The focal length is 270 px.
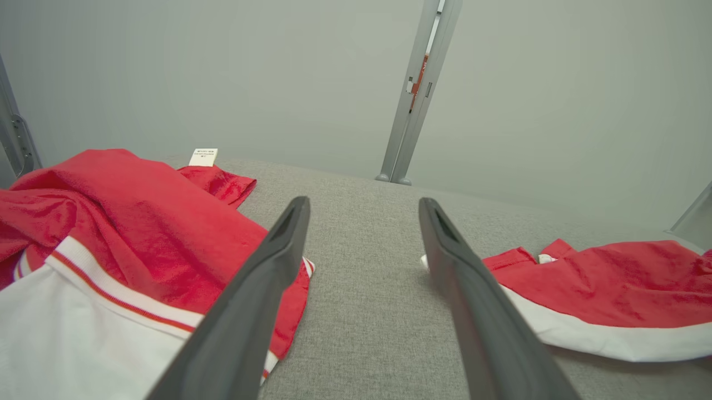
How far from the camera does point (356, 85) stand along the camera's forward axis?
65.4 cm

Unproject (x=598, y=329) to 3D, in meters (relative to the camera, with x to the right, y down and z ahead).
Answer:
(0.203, 0.116, 0.217)

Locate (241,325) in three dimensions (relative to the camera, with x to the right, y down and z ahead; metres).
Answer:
(-0.025, 0.030, 0.060)

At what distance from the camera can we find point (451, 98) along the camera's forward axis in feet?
2.194

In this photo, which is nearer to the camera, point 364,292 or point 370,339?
point 370,339

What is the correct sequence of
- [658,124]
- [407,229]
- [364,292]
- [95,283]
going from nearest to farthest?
[95,283], [364,292], [407,229], [658,124]

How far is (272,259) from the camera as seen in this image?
0.248ft

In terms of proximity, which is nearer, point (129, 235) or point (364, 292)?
point (129, 235)

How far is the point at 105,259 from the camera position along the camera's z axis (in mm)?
174

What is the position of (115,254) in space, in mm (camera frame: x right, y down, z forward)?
(-159, 42, 176)

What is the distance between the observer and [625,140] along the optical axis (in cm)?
72.1

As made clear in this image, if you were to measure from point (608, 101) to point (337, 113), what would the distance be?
69.6 centimetres

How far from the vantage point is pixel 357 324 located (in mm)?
211

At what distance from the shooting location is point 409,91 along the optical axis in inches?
26.08

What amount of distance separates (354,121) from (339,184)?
13.26 inches

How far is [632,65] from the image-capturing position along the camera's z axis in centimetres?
62.8

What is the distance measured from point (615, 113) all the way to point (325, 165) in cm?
78.1

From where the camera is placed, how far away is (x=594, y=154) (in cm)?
74.3

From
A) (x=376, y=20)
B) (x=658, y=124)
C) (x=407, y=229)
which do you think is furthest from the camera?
(x=658, y=124)

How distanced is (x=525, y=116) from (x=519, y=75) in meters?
0.110

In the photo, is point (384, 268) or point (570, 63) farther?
point (570, 63)

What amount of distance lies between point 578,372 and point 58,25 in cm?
107.1

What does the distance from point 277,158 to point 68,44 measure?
1.783 feet
